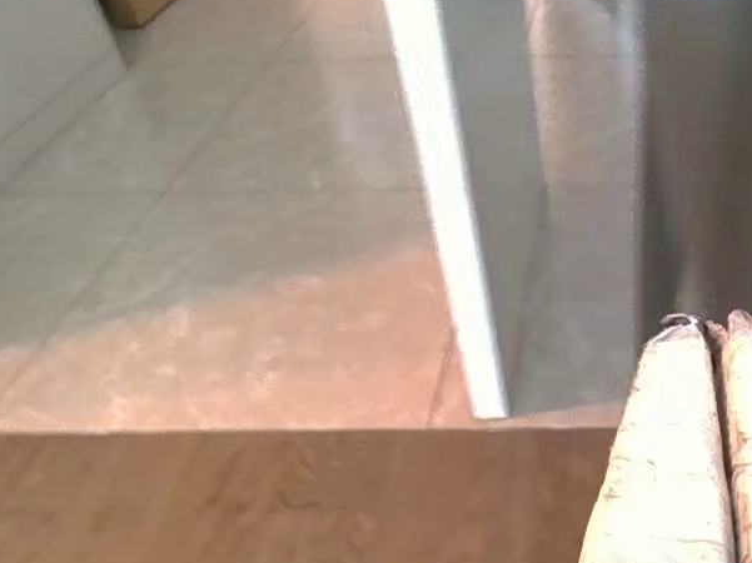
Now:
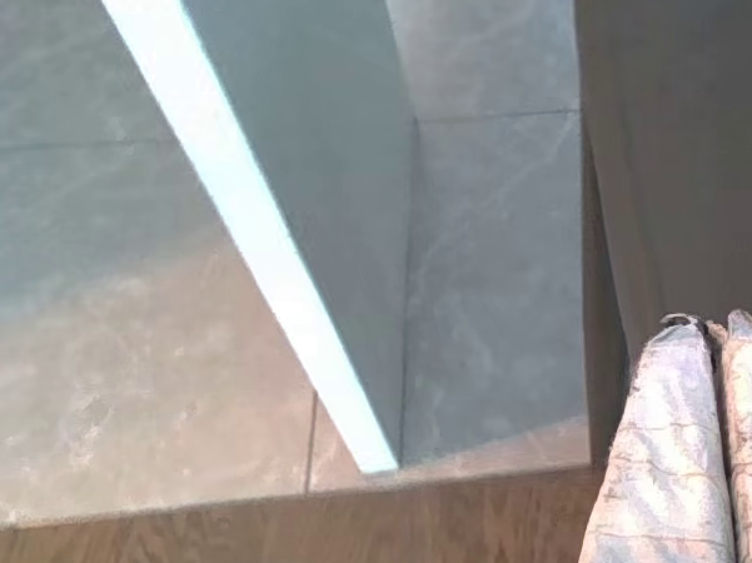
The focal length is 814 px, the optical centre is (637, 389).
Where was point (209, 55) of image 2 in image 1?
[436, 23]
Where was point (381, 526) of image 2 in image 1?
[487, 456]
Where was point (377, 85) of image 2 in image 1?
[522, 136]
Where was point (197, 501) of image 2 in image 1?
[344, 427]
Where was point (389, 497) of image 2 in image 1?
[495, 436]
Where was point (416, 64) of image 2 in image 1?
[549, 149]
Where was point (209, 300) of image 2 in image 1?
[370, 295]
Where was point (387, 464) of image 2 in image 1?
[498, 414]
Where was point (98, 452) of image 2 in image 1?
[273, 389]
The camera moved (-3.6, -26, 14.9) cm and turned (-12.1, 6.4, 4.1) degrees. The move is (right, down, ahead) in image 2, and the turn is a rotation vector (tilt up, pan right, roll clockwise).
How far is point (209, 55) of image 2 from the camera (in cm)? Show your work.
Match in image 1: (436, 23)
Lens distortion: small
With the camera's turn undone = (436, 23) rotated by (12.1, -6.4, -4.1) degrees = (264, -207)
Parallax in y = -207 − 55 = -262 px
Pixels from centre = -207 − 389 = -596 px
Depth = (focal length × move down − pixels from centre × move ahead) ÷ parallax = (814 × (-26) − (-596) × 14.9) ÷ (-262) = (-21164 − (-8880.4)) ÷ (-262) = -12283.6 ÷ (-262) = 46.9 cm
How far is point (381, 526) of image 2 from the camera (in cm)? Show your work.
Match in image 1: (487, 456)
Lens distortion: small
With the camera's turn undone = (487, 456) rotated by (12.1, -6.4, -4.1) degrees = (389, 297)
Parallax in y = 297 − 526 = -229 px
Pixels from centre = 297 − 389 = -92 px
Depth = (focal length × move down − pixels from centre × move ahead) ÷ parallax = (814 × (-26) − (-92) × 14.9) ÷ (-229) = (-21164 − (-1370.8)) ÷ (-229) = -19793.2 ÷ (-229) = 86.4 cm
